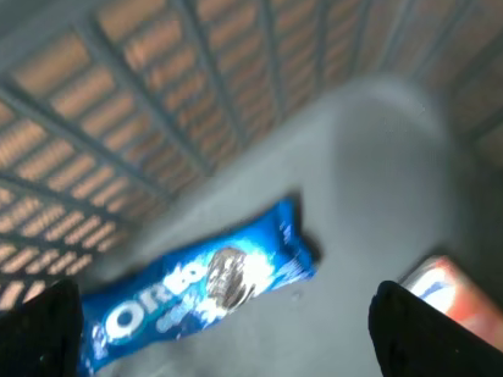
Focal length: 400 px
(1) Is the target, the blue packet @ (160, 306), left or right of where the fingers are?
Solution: left
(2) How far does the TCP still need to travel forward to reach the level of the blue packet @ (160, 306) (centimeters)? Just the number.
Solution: 15.0
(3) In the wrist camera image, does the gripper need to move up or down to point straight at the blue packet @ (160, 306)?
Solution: down
